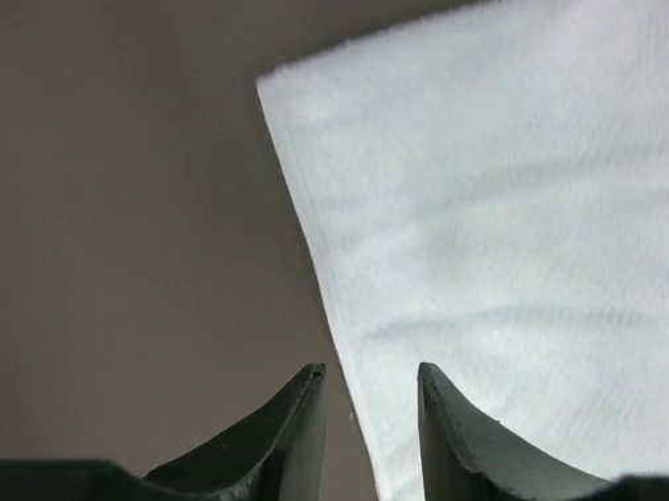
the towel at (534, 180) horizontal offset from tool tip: 70 millimetres to the right
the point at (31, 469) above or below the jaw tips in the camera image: below
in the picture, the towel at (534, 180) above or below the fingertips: above
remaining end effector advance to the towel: 103 millimetres
